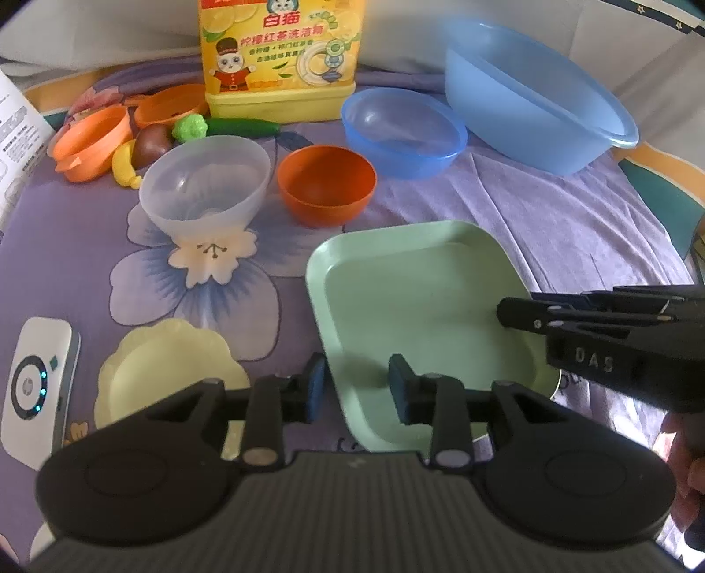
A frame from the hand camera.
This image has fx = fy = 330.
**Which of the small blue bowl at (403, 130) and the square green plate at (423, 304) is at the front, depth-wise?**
The square green plate

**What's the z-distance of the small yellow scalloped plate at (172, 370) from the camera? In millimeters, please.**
About 158 millimeters

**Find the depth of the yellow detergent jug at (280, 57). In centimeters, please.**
About 23.1 centimeters

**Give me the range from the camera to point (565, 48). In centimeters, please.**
About 33.1 centimeters

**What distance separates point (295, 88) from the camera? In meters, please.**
About 0.260 meters

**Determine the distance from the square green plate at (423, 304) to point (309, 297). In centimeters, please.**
About 7.0 centimeters

